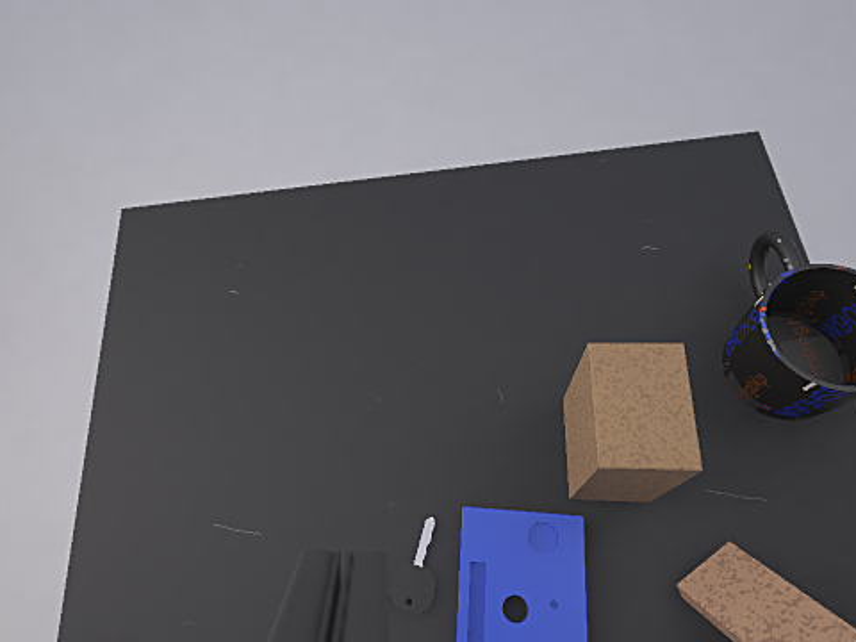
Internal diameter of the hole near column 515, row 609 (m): 0.015
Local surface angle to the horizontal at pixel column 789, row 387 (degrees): 89
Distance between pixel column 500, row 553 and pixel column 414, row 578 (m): 0.054
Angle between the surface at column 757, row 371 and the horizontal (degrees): 88
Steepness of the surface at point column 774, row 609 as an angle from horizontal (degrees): 42
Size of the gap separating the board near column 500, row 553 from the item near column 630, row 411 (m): 0.011
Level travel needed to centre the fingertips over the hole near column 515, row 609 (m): 0.047
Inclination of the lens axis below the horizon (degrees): 65
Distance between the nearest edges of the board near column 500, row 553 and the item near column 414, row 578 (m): 0.014
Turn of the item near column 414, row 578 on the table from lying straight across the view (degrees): 74
